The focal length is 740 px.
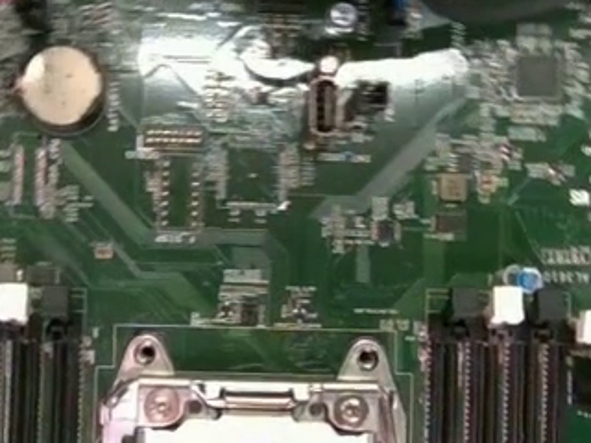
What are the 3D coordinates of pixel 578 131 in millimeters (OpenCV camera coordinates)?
(74, -23, 199)

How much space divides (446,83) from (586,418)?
0.09 m

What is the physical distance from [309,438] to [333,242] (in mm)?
49

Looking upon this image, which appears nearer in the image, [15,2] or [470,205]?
[15,2]

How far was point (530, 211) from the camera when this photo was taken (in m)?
0.20

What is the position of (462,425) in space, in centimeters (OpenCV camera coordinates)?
(4.2, 5.1, 18.5)

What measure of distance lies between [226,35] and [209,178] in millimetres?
37

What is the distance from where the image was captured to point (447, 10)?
7.16 inches

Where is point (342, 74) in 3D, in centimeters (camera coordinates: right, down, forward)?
(1.2, -3.8, 19.3)

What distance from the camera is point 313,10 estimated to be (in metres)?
0.19

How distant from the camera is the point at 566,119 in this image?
0.652ft

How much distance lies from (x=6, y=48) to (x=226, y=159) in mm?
63

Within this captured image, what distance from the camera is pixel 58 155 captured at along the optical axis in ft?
0.60

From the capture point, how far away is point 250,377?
0.18 meters

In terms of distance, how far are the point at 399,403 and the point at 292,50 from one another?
0.309ft

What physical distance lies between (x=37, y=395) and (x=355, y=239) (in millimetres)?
89

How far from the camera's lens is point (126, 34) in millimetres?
188

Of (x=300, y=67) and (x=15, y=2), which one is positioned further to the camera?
(x=300, y=67)

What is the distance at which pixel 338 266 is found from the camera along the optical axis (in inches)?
7.41

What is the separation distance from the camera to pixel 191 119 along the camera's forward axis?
0.19 meters
